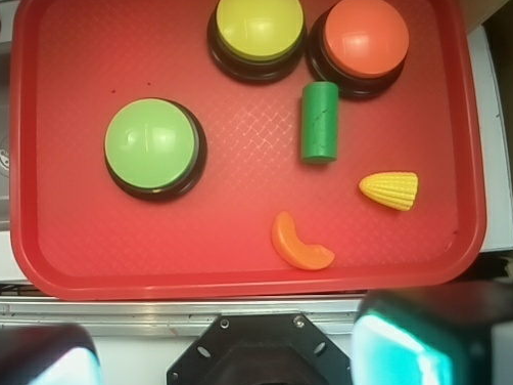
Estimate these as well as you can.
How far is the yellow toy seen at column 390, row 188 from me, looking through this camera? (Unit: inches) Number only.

10.7

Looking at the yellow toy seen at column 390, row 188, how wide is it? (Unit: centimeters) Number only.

2.9

